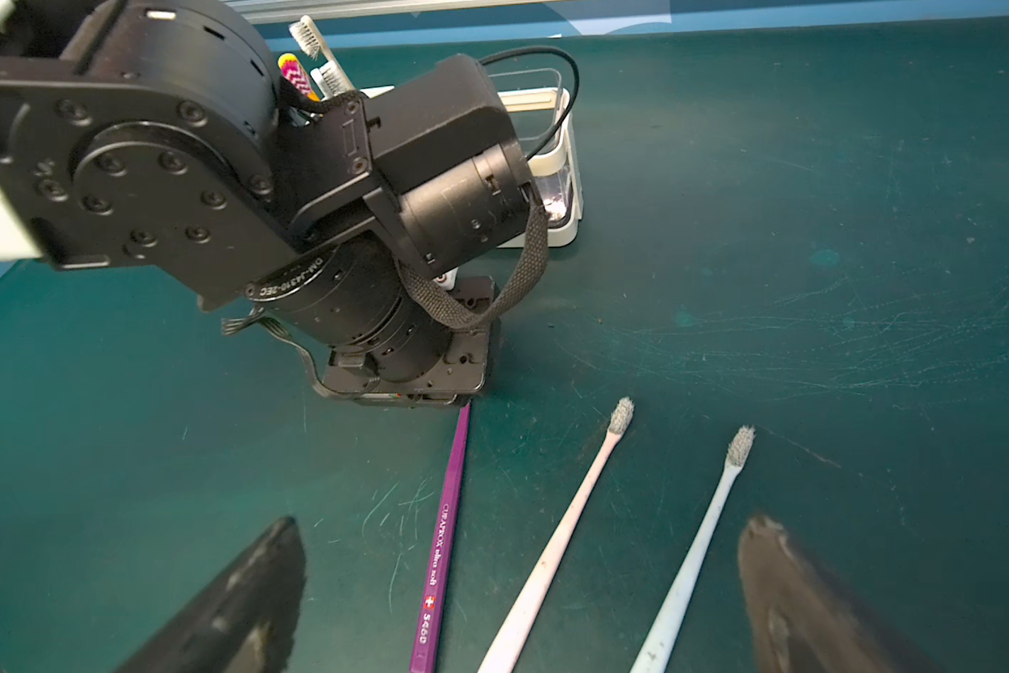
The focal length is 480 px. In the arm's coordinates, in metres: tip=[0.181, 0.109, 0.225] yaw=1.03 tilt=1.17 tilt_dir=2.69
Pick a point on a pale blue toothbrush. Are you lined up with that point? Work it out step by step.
Pale blue toothbrush: at (692, 563)
Going straight down, the gripper lands at: (598, 648)
Offset right in the picture ≈ 0.058 m
Offset up in the picture ≈ 0.036 m
Picture right, in the arm's axes = (cos(yaw), sin(yaw)) = (cos(1.03), sin(1.03)) = (0.515, 0.857)
Picture up, in the arm's axes = (-sin(yaw), cos(yaw)) = (-0.857, 0.515)
Move = offset right × picture right + offset up × picture up = 0.058 × (0.515, 0.857) + 0.036 × (-0.857, 0.515) = (-0.001, 0.068) m
Goal = tip + move = (0.181, 0.109) + (-0.001, 0.068) = (0.180, 0.177) m
Distance to move = √((-0.001)² + 0.068²) = 0.068 m
Lined up (within 0.02 m)? 0.068 ≥ 0.02, so no
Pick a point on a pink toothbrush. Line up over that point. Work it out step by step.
Pink toothbrush: at (557, 542)
Going straight down, the gripper lands at: (598, 648)
Offset right in the picture ≈ -0.019 m
Offset up in the picture ≈ 0.049 m
Picture right, in the arm's axes = (cos(yaw), sin(yaw)) = (cos(1.03), sin(1.03)) = (0.515, 0.857)
Picture up, in the arm's axes = (-sin(yaw), cos(yaw)) = (-0.857, 0.515)
Move = offset right × picture right + offset up × picture up = -0.019 × (0.515, 0.857) + 0.049 × (-0.857, 0.515) = (-0.052, 0.009) m
Goal = tip + move = (0.181, 0.109) + (-0.052, 0.009) = (0.129, 0.118) m
Distance to move = √((-0.052)² + 0.009²) = 0.053 m
Lined up to begin with (within 0.02 m)? 0.053 ≥ 0.02, so no
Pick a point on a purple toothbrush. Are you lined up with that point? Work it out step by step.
Purple toothbrush: at (443, 542)
Going straight down, the gripper lands at: (598, 648)
Offset right in the picture ≈ -0.092 m
Offset up in the picture ≈ 0.052 m
Picture right, in the arm's axes = (cos(yaw), sin(yaw)) = (cos(1.03), sin(1.03)) = (0.515, 0.857)
Picture up, in the arm's axes = (-sin(yaw), cos(yaw)) = (-0.857, 0.515)
Move = offset right × picture right + offset up × picture up = -0.092 × (0.515, 0.857) + 0.052 × (-0.857, 0.515) = (-0.092, -0.052) m
Goal = tip + move = (0.181, 0.109) + (-0.092, -0.052) = (0.089, 0.057) m
Distance to move = √((-0.092)² + (-0.052)²) = 0.106 m
Lined up (within 0.02 m)? 0.106 ≥ 0.02, so no
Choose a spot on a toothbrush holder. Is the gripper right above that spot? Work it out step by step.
Toothbrush holder: at (570, 172)
Going straight down, the gripper lands at: (598, 648)
Offset right in the picture ≈ 0.015 m, after correcting for the viewing angle (in raw pixels, the point is left of the landing spot)
Offset up in the picture ≈ 0.304 m
Picture right, in the arm's axes = (cos(yaw), sin(yaw)) = (cos(1.03), sin(1.03)) = (0.515, 0.857)
Picture up, in the arm's axes = (-sin(yaw), cos(yaw)) = (-0.857, 0.515)
Move = offset right × picture right + offset up × picture up = 0.015 × (0.515, 0.857) + 0.304 × (-0.857, 0.515) = (-0.253, 0.169) m
Goal = tip + move = (0.181, 0.109) + (-0.253, 0.169) = (-0.072, 0.278) m
Distance to move = √((-0.253)² + 0.169²) = 0.304 m
Lined up (within 0.02 m)? 0.304 ≥ 0.02, so no
